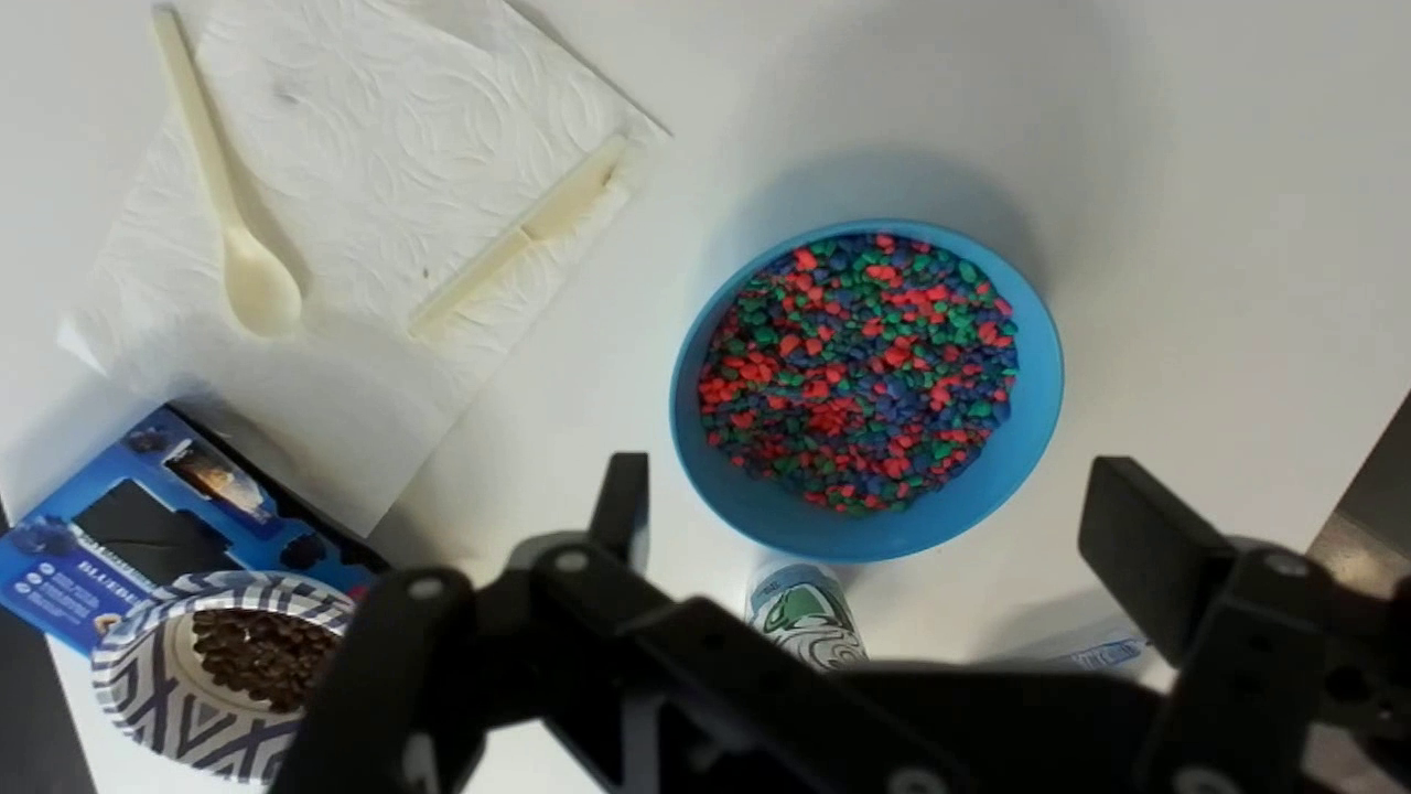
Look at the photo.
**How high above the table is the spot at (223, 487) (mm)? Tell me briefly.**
The spot at (223, 487) is 32mm above the table.

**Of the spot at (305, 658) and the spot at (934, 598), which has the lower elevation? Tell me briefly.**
The one that's lower is the spot at (934, 598).

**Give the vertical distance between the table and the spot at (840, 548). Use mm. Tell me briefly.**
The spot at (840, 548) is 57mm above the table.

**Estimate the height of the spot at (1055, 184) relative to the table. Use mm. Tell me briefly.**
Relative to the table, the height of the spot at (1055, 184) is 0mm.

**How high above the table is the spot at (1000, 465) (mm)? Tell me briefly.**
Measured up from the table, the spot at (1000, 465) is at 51mm.

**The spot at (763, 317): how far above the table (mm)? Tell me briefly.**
The spot at (763, 317) is 27mm above the table.

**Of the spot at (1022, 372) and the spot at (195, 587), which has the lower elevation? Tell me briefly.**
Of the spot at (1022, 372) and the spot at (195, 587), the spot at (1022, 372) is lower.

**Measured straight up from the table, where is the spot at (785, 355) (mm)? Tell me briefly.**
Measured up from the table, the spot at (785, 355) is at 33mm.

